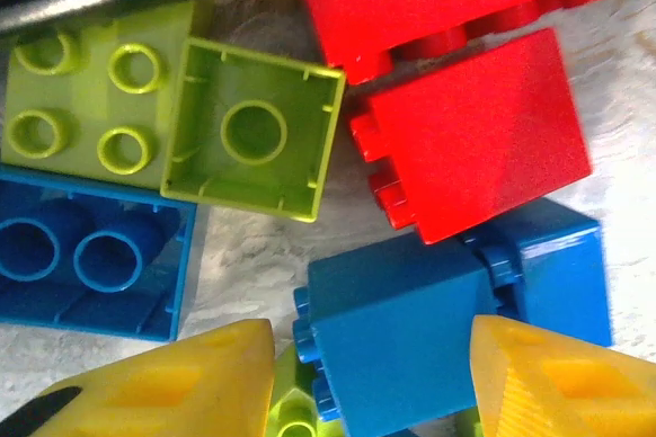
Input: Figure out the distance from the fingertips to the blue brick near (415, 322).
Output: 10 millimetres
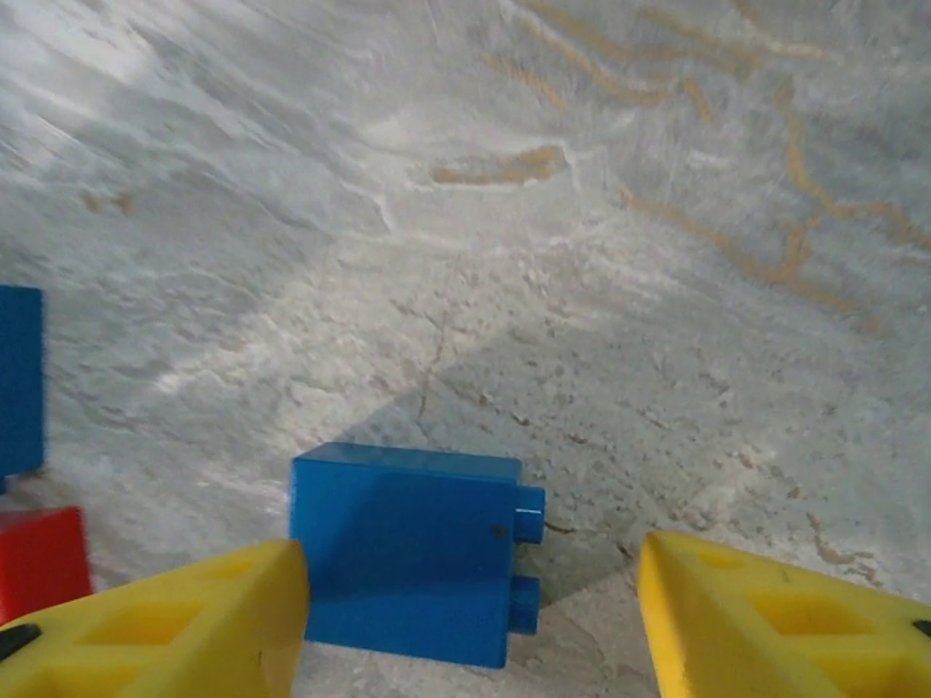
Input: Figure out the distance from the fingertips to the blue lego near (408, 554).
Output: 11 millimetres
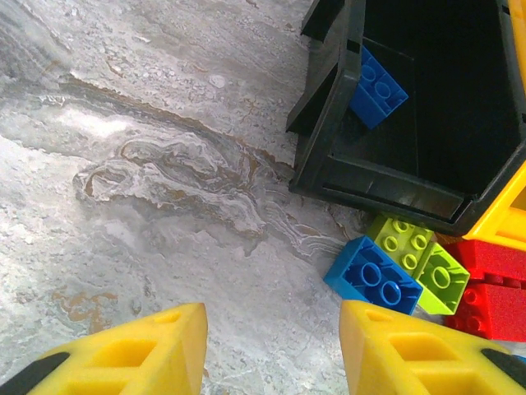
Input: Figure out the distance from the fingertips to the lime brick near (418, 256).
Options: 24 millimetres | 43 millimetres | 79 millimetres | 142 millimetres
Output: 142 millimetres
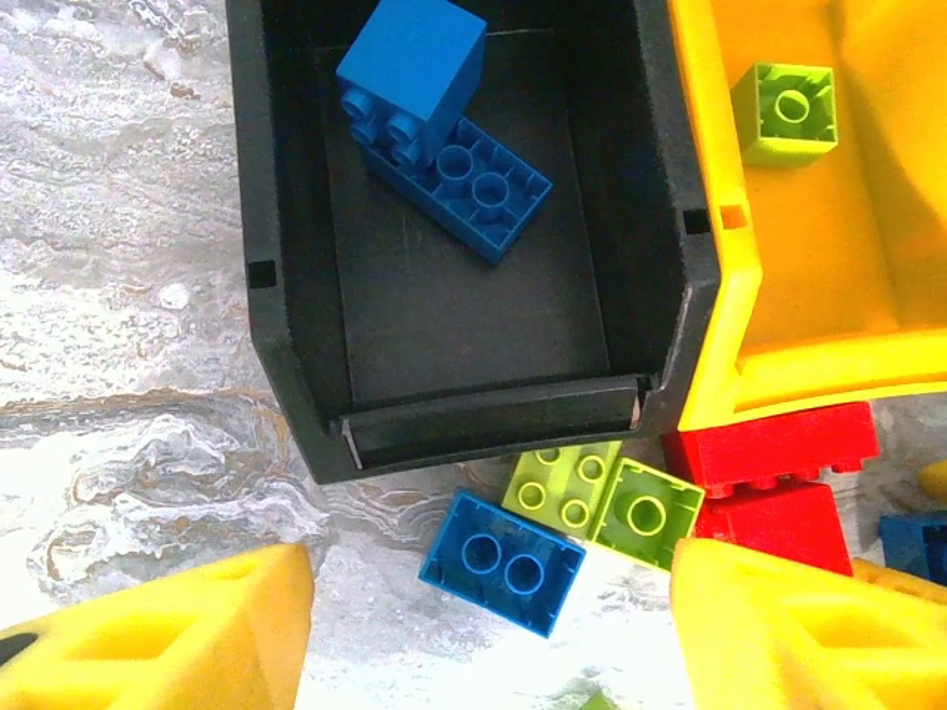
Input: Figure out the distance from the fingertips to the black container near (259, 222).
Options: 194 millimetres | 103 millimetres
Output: 103 millimetres
